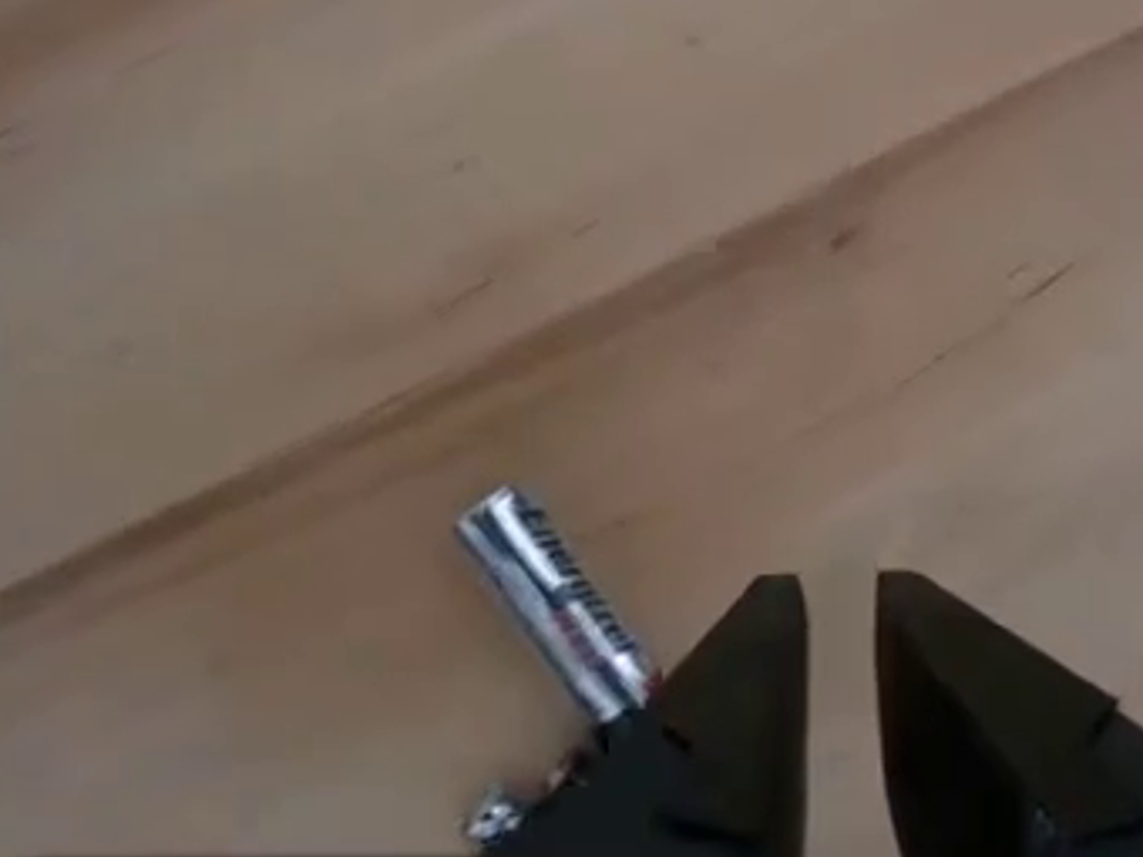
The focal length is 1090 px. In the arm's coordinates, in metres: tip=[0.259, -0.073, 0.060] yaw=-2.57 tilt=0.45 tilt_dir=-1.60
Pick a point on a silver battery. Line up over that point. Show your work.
Silver battery: at (556, 603)
Going straight down, the gripper lands at: (683, 565)
Gap right in the picture ≈ -0.021 m
Gap up in the picture ≈ -0.005 m
Picture right, in the arm's axes = (cos(yaw), sin(yaw)) = (cos(-2.57), sin(-2.57)) = (-0.841, -0.541)
Picture up, in the arm's axes = (-sin(yaw), cos(yaw)) = (0.541, -0.841)
Move = gap right · picture right + gap up · picture up = -0.021 · (-0.841, -0.541) + (-0.005) · (0.541, -0.841) = (0.015, 0.016) m
Target = tip + move = (0.259, -0.073) + (0.015, 0.016) = (0.274, -0.057) m
Distance to move = √(0.015² + 0.016²) = 0.022 m
Lined up to begin with (within 0.02 m)? 0.022 ≥ 0.02, so no
